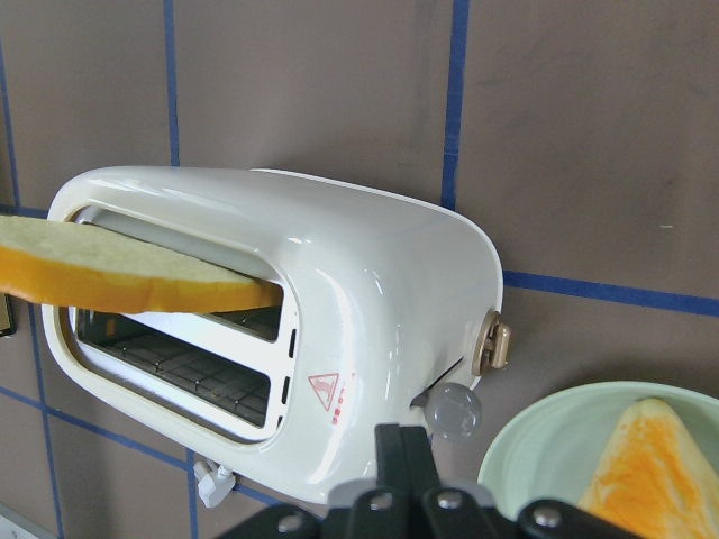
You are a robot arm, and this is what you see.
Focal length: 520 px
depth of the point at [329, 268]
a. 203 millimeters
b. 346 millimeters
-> a
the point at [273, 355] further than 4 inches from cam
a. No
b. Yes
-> b
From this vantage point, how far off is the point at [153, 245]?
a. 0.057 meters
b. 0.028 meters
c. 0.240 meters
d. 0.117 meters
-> c
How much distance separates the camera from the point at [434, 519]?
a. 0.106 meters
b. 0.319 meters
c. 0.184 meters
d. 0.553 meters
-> a
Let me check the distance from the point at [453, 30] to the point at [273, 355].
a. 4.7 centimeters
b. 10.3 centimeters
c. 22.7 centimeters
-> c
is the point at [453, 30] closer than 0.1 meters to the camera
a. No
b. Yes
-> a
